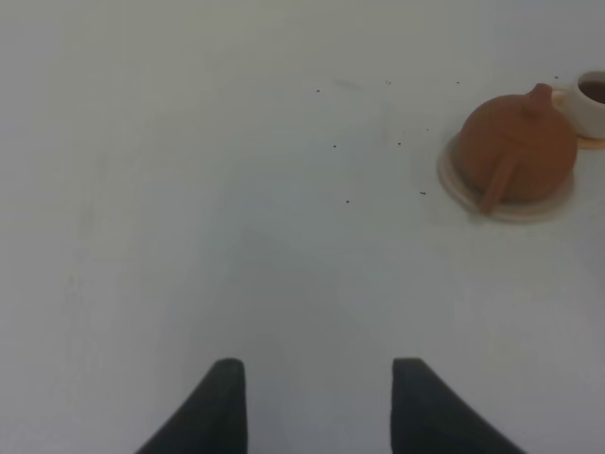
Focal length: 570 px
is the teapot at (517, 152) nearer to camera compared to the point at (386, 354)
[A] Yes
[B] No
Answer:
B
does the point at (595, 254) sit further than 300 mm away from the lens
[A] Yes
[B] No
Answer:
A
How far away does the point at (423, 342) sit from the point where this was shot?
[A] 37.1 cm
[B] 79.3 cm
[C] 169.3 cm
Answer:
A
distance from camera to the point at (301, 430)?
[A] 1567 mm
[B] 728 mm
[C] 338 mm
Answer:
C
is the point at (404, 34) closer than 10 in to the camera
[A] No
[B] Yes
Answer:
A
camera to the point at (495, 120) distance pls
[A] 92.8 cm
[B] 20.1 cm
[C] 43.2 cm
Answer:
C
